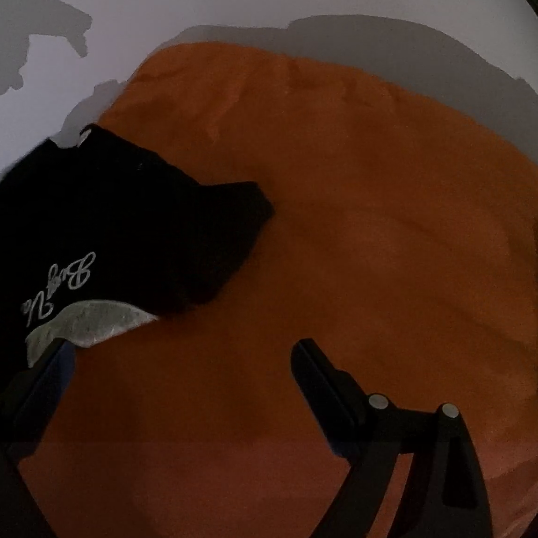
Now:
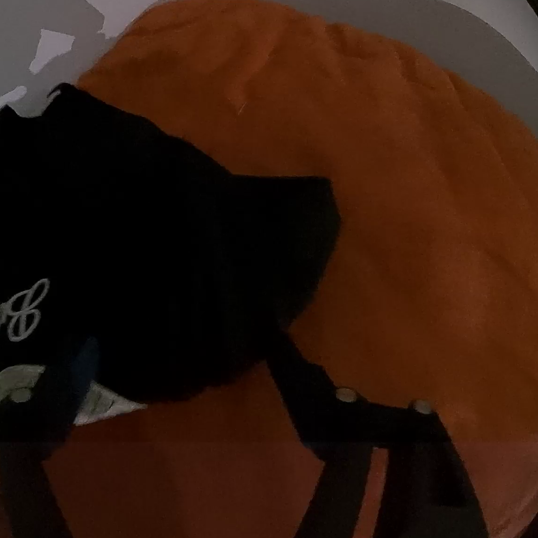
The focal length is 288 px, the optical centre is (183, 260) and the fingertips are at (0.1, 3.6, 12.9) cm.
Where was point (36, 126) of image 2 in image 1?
[69, 153]
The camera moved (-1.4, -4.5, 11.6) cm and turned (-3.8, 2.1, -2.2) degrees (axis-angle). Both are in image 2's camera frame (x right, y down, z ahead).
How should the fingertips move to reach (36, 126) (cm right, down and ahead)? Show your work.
Same point in image 1: (69, 153)
Lens distortion: too large to triangulate
Depth by eye: about 24.1 cm
Right of the camera: about -14.9 cm
Down from the camera: about -13.6 cm
Offset = (right, down, depth) - fingertips = (-14.9, -13.6, 24.1) - (0.1, 3.6, 12.9) = (-15.0, -17.2, 11.2) cm
Would closing now pinch that exact spot? no
